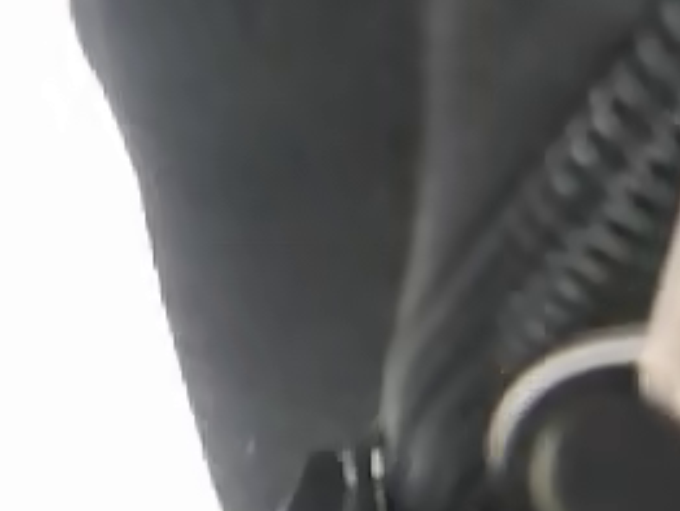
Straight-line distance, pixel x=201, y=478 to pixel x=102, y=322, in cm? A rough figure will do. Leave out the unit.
4
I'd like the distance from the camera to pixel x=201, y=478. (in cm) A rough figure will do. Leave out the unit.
21
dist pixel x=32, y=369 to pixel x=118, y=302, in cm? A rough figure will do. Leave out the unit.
2
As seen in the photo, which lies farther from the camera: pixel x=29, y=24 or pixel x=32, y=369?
pixel x=29, y=24
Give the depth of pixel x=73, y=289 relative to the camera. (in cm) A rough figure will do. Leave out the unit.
24
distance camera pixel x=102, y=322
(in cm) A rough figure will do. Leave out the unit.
23
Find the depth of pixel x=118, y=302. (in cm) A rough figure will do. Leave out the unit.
23
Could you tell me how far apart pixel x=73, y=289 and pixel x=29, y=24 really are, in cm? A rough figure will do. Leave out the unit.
7
